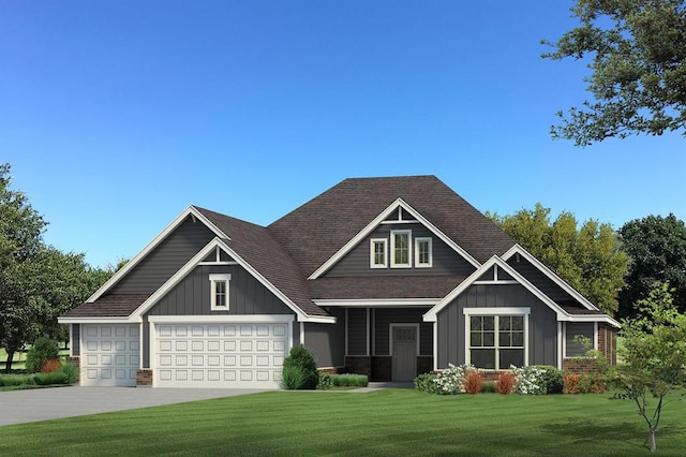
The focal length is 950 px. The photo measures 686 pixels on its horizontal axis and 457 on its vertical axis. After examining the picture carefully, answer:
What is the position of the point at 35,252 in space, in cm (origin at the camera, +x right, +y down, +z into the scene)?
(-1958, 154, 6034)

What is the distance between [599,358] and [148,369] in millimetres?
21797

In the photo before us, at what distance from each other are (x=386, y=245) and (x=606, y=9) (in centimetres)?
1757

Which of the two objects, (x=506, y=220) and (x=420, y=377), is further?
(x=506, y=220)

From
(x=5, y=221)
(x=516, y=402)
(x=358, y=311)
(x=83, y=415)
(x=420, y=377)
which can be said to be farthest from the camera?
(x=5, y=221)

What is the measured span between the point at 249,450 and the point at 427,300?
19857mm

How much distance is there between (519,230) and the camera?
7125 cm

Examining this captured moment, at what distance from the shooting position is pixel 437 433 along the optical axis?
64.9 feet

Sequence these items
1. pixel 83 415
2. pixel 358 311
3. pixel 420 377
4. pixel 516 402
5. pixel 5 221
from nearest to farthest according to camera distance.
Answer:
1. pixel 83 415
2. pixel 516 402
3. pixel 420 377
4. pixel 358 311
5. pixel 5 221

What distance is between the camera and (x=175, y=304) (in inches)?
1416

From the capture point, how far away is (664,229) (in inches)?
3068

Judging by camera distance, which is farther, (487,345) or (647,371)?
(487,345)

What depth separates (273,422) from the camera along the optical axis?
2181 cm

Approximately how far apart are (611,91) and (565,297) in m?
14.3

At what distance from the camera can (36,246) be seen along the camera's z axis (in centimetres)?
6038

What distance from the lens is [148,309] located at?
118 feet

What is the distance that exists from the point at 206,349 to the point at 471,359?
32.5 feet

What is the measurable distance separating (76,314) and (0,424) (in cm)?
1645

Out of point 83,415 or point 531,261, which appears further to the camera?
point 531,261

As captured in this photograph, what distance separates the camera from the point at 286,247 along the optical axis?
42781 millimetres

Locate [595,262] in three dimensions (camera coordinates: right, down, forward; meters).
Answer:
(19.46, 2.60, 72.94)

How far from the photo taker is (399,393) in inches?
1246

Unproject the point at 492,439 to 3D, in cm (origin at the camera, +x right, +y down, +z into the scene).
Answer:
(298, 420, 1889)
